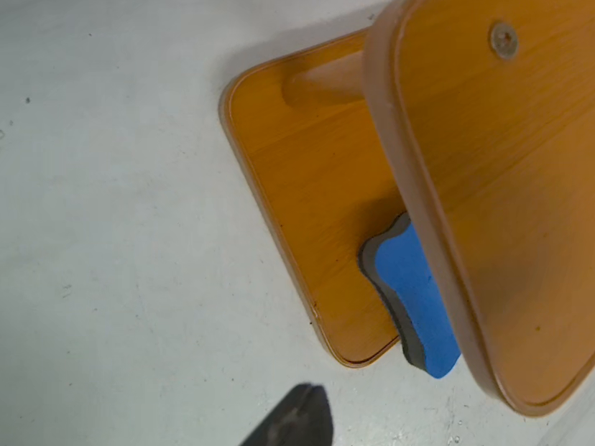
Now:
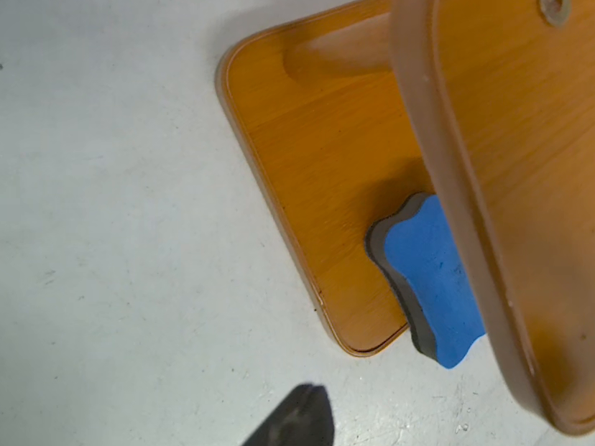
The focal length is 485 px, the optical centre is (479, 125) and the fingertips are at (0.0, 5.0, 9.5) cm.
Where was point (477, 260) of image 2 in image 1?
[438, 259]
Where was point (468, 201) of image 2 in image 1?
[428, 208]
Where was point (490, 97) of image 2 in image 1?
[447, 120]
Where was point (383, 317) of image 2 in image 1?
[375, 330]
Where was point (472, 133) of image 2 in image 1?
[430, 151]
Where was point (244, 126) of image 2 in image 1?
[245, 150]
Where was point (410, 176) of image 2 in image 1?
[400, 196]
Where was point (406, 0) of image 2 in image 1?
[374, 41]
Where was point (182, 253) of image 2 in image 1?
[186, 268]
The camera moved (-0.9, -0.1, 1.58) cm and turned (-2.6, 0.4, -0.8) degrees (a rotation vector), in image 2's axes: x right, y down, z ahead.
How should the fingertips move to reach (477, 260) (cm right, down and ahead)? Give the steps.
Same point in image 1: (438, 259)
Lens distortion: small
Without the rotation = (438, 259) rotated by (2.6, -0.4, 0.8) degrees = (433, 235)
Disparity in x = 433 - 477 = -44 px
Pixels from centre = 433 - 479 = -46 px
Depth = (focal length * move right - pixels from centre * move ahead) / disparity = (485 * (-0.9) - (-46) * 1.58) / (-44) = (-436.5 - (-72.68)) / (-44) = -363.82 / (-44) = 8.3 cm
Right of the camera = (x - centre x) * depth / focal length = (477 - 479) * 8.3 / 485 = 0.0 cm
Down from the camera = (y - centre y) * depth / focal length = (260 - 125) * 8.3 / 485 = 2.3 cm
Offset = (right, down, depth) - fingertips = (0.0, 2.3, 8.3) - (0.0, 5.0, 9.5) = (0.0, -2.7, -1.2) cm
If I closed now, would that point be between the fingertips? no
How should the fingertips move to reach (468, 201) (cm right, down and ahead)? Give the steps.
Same point in image 1: (428, 208)
Lens distortion: small
Without the rotation = (428, 208) rotated by (2.6, -0.4, 0.8) degrees = (424, 185)
Disparity in x = 424 - 468 = -44 px
Pixels from centre = 424 - 479 = -55 px
Depth = (focal length * move right - pixels from centre * move ahead) / disparity = (485 * (-0.9) - (-55) * 1.58) / (-44) = (-436.5 - (-86.9)) / (-44) = -349.6 / (-44) = 7.9 cm
Right of the camera = (x - centre x) * depth / focal length = (468 - 479) * 7.9 / 485 = -0.2 cm
Down from the camera = (y - centre y) * depth / focal length = (201 - 125) * 7.9 / 485 = 1.2 cm
Offset = (right, down, depth) - fingertips = (-0.2, 1.2, 7.9) - (0.0, 5.0, 9.5) = (-0.2, -3.8, -1.6) cm
If I closed now, would that point be between the fingertips? no
